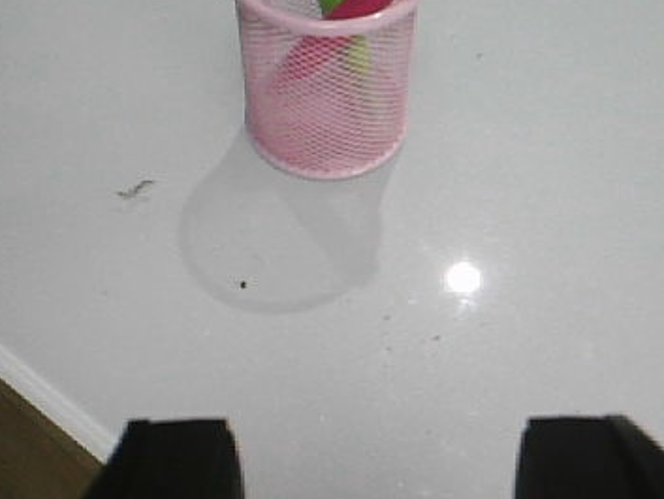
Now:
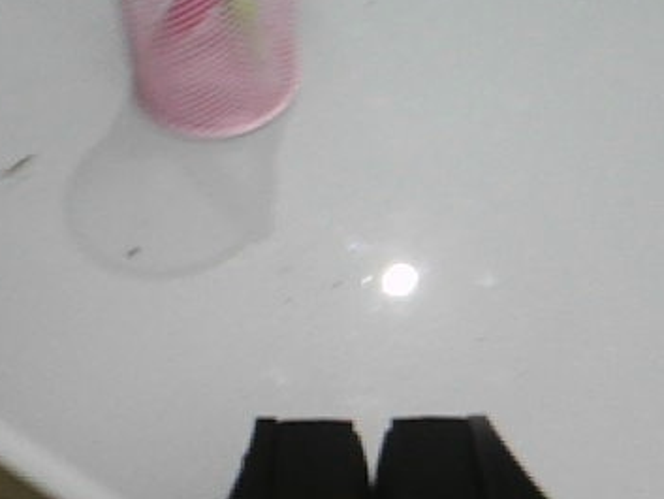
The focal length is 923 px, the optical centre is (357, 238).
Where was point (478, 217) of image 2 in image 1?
[579, 286]
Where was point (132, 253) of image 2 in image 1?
[243, 285]
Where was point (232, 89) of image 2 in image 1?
[349, 136]
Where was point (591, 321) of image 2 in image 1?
out of view
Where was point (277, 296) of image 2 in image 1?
[375, 346]
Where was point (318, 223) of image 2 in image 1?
[420, 276]
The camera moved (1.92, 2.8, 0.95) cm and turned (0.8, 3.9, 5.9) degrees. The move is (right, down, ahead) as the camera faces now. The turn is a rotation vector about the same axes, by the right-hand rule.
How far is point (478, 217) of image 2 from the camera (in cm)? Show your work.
In image 1: (579, 286)
Lens distortion: small
With the camera's turn undone = (579, 286) rotated by (-0.8, -3.9, -5.9) degrees = (518, 279)
Parallax in y = 279 - 217 = 62 px
Pixels from centre = 279 - 238 = 41 px
Depth = (focal length * move down - pixels from centre * move ahead) / parallax = (923 * 2.8 - 41 * 0.95) / 62 = (2584.4 - 38.95) / 62 = 2545.45 / 62 = 41.1 cm
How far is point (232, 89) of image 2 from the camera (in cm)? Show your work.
In image 1: (349, 136)
Lens distortion: small
With the camera's turn undone = (349, 136) rotated by (-0.8, -3.9, -5.9) degrees = (276, 153)
Parallax in y = 153 - 89 = 64 px
Pixels from centre = 153 - 238 = -85 px
Depth = (focal length * move down - pixels from centre * move ahead) / parallax = (923 * 2.8 - (-85) * 0.95) / 64 = (2584.4 - (-80.75)) / 64 = 2665.15 / 64 = 41.6 cm
